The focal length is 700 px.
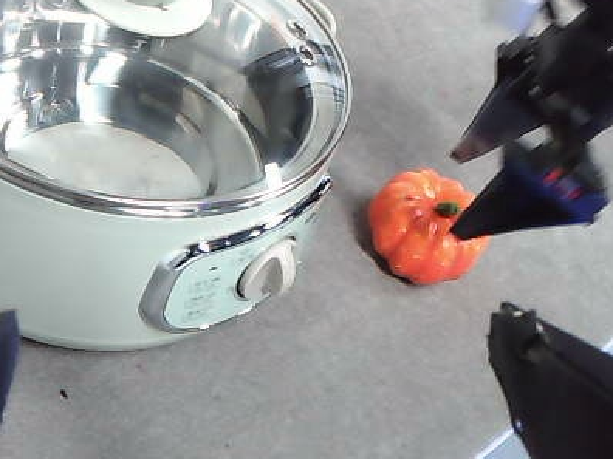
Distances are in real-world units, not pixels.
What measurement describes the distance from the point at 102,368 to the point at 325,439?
0.13m

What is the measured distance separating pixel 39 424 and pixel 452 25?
0.60 meters

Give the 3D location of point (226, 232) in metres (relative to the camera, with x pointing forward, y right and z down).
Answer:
(0.318, -0.036, 0.001)

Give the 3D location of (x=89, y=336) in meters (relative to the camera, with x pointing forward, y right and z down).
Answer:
(0.353, -0.110, 0.054)

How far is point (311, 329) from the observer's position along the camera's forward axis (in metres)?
0.46

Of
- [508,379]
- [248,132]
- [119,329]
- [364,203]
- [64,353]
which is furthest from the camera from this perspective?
[364,203]

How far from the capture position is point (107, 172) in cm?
46.4

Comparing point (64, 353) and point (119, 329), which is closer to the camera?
point (119, 329)

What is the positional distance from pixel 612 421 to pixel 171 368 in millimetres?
330

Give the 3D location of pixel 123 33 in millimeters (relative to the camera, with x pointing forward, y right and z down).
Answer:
(326, -87, -94)

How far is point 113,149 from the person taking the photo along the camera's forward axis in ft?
1.57

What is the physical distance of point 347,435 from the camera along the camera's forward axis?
1.374ft

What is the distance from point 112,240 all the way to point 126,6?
11.2 centimetres

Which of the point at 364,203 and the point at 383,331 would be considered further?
the point at 364,203

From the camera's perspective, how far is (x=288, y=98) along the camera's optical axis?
1.390ft

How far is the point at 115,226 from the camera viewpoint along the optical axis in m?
0.29

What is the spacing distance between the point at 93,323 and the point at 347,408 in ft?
0.55

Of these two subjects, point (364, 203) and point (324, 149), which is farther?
point (364, 203)

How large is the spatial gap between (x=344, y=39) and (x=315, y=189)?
14.51 inches

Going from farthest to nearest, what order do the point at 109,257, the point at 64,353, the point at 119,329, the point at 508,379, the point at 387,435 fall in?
1. the point at 387,435
2. the point at 64,353
3. the point at 119,329
4. the point at 109,257
5. the point at 508,379

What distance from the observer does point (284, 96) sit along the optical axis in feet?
1.41

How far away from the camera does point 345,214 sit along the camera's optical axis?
53.4 centimetres

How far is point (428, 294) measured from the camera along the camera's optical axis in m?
0.51
